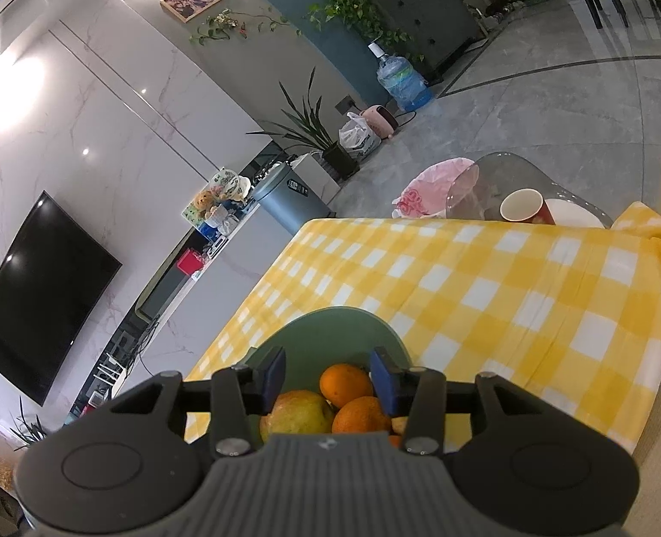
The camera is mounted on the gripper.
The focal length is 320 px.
what depth is point x=193, y=353 at
(in mm) Answer: Looks like 1637 mm.
what depth is the cup at x=522, y=206 at
(in mm) Answer: Looks like 450 mm.
what depth is the apple at x=299, y=411 at
(in mm) Answer: Looks like 228 mm.
what depth is point x=378, y=426 at
(in mm) Answer: Looks like 194 mm.
what depth is point x=173, y=75 at
(in mm) Answer: Looks like 1566 mm.
